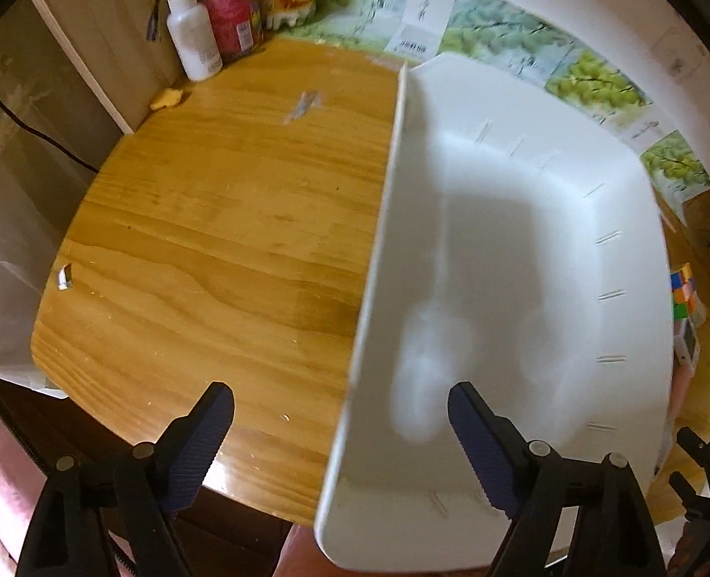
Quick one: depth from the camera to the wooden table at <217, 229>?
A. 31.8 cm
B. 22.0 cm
B

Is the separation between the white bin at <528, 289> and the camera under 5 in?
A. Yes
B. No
B

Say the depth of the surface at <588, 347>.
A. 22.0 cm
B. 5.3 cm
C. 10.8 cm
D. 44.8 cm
A

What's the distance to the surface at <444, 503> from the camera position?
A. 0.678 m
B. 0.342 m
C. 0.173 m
C

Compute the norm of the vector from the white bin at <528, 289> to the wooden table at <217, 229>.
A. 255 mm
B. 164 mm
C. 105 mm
A

